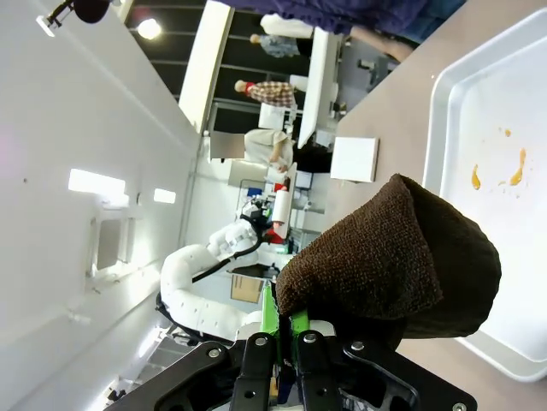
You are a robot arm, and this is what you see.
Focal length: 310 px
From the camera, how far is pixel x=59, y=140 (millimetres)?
1844 millimetres

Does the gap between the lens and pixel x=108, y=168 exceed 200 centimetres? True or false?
true

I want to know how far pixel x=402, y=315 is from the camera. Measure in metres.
0.112 metres

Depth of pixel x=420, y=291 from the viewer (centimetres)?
10.8 centimetres

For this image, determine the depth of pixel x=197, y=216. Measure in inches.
237.4 inches

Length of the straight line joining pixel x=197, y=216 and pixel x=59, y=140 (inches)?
166.5 inches

